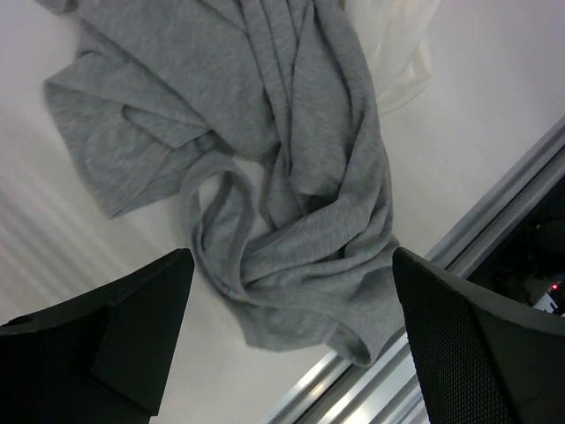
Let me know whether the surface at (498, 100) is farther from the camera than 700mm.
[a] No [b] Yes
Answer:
[a]
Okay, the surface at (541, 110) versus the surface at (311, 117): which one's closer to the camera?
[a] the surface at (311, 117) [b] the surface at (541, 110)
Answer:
[a]
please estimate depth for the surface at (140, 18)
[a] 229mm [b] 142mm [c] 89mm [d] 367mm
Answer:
[a]
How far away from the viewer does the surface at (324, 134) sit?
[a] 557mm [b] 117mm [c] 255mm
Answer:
[c]
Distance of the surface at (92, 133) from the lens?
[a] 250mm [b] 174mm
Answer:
[a]
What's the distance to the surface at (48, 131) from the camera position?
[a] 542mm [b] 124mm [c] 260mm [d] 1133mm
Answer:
[c]
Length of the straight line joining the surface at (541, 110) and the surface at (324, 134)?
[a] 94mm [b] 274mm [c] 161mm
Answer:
[b]
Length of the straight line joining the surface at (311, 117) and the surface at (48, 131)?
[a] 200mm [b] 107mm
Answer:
[a]
